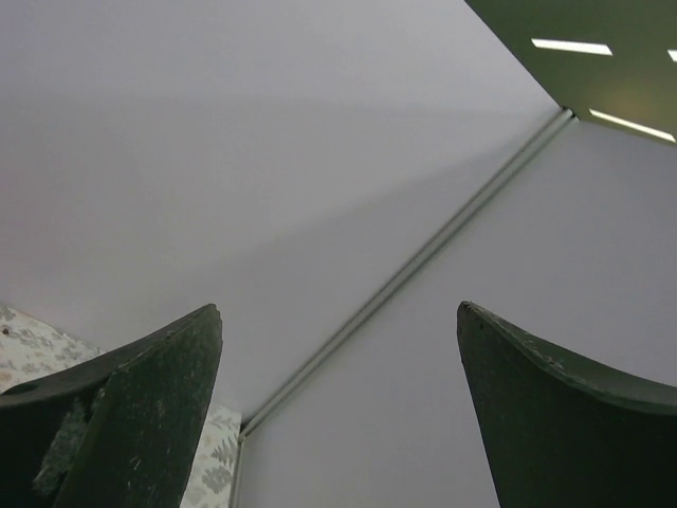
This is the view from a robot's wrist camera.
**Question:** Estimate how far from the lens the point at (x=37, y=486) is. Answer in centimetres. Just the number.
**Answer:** 6.3

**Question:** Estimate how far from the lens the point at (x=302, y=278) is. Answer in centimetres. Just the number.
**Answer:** 82.0

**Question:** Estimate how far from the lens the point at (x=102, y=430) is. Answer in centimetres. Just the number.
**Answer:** 7.5

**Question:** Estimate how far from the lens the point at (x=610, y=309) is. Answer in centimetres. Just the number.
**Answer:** 52.1

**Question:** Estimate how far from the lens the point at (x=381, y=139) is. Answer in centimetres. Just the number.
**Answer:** 70.3

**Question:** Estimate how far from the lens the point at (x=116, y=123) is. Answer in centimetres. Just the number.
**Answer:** 66.3

